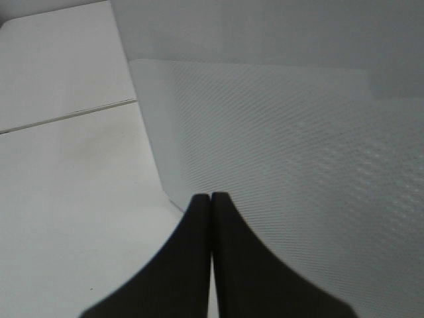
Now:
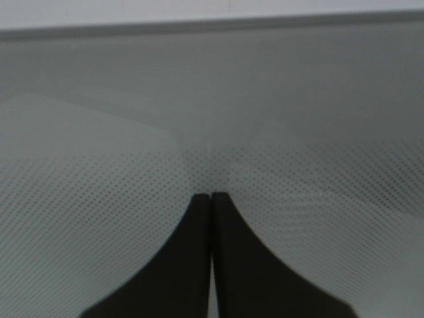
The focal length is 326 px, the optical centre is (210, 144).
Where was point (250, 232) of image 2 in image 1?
on the gripper
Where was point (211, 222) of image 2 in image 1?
on the gripper
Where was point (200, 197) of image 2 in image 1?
on the gripper
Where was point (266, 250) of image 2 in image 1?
on the gripper
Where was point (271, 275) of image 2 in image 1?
on the gripper
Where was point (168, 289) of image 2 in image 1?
on the gripper
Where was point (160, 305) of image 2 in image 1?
on the gripper
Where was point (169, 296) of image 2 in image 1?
on the gripper
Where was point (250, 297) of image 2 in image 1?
on the gripper
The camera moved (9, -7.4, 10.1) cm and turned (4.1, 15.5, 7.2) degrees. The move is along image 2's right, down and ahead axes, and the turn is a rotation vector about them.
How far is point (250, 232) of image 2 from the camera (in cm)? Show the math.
Match in image 1: it moves with the camera, so can't triangulate
Estimated depth ≈ 8.9 cm
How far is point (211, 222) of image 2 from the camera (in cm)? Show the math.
Match in image 1: it moves with the camera, so can't triangulate
Estimated depth ≈ 10.0 cm
